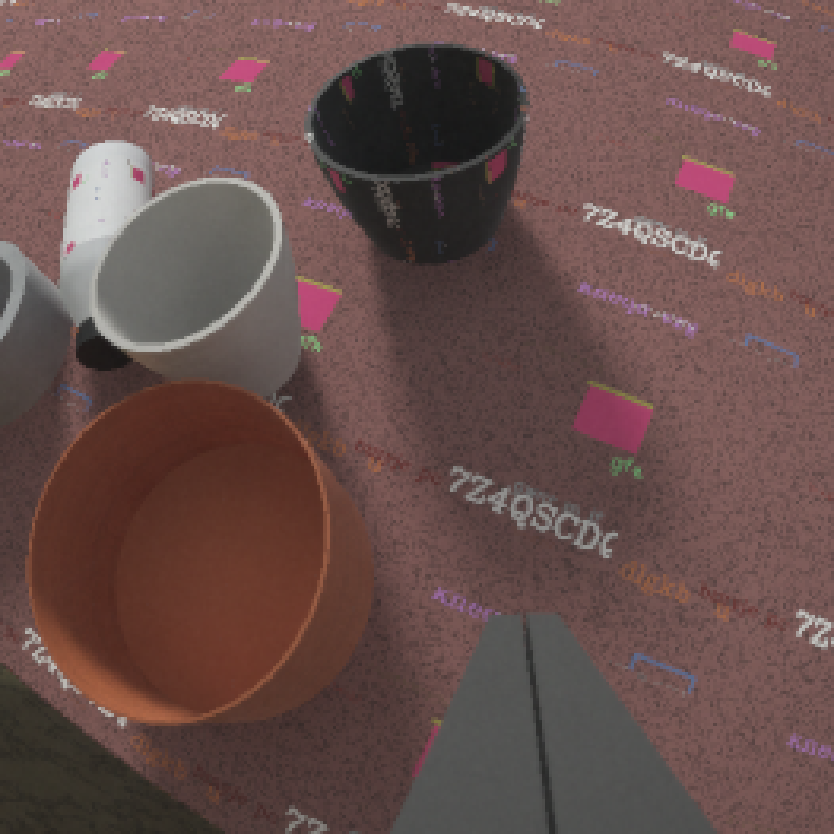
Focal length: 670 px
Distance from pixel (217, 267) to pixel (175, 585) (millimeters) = 147
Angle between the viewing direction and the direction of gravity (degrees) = 25
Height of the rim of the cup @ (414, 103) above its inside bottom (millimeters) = 72
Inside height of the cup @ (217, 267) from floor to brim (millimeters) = 75
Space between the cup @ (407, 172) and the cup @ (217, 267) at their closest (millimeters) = 29
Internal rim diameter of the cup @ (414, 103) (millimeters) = 93
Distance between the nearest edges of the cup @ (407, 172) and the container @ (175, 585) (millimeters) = 98
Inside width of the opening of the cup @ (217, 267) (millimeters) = 79
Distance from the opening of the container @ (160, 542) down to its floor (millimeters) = 62
